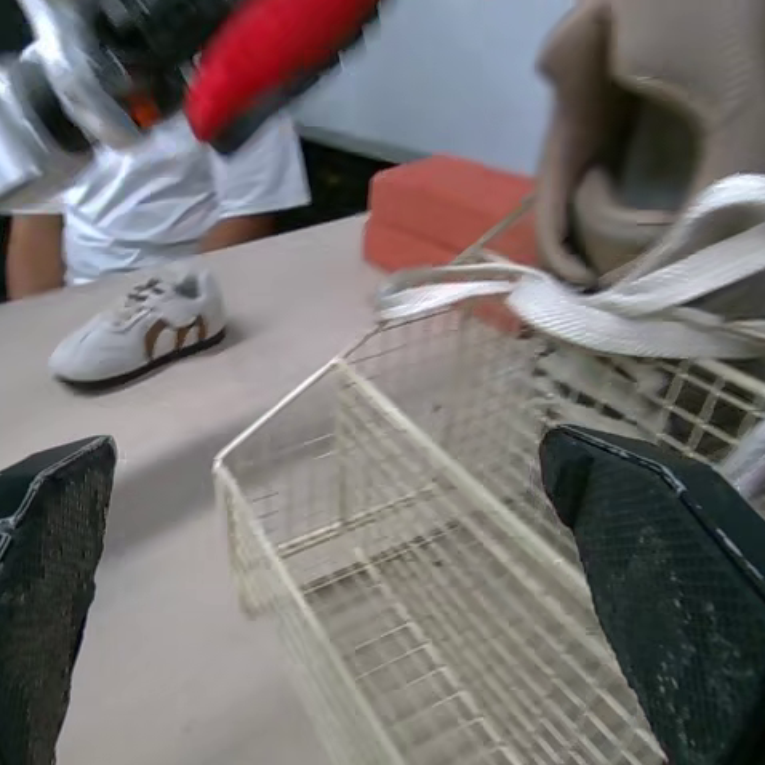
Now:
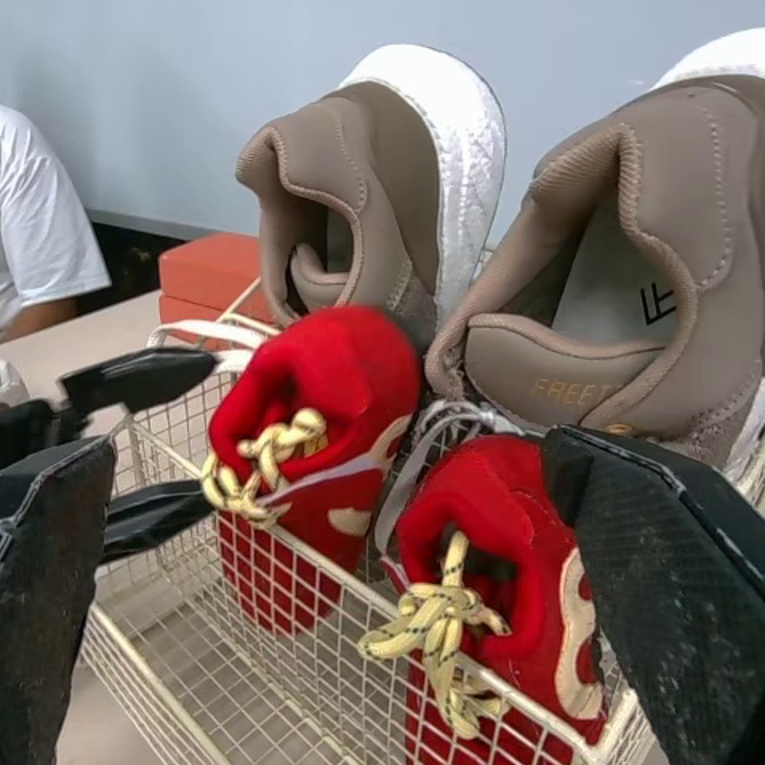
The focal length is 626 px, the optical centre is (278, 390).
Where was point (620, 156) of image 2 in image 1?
out of view
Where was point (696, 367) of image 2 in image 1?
out of view
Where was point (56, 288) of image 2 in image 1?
[256, 202]
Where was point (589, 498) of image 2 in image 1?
on the gripper
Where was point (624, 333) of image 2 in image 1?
out of view
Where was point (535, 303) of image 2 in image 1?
out of view
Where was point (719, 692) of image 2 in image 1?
on the gripper
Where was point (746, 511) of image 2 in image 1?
on the gripper
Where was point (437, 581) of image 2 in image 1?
out of view
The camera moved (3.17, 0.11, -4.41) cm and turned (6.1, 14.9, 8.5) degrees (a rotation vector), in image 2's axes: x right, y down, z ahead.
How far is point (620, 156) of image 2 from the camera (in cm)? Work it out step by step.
Same point in image 1: out of view, so can't triangulate
Depth ≈ 15.6 cm
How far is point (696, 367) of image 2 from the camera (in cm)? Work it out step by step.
Same point in image 1: out of view, so can't triangulate
Depth ≈ 17.1 cm
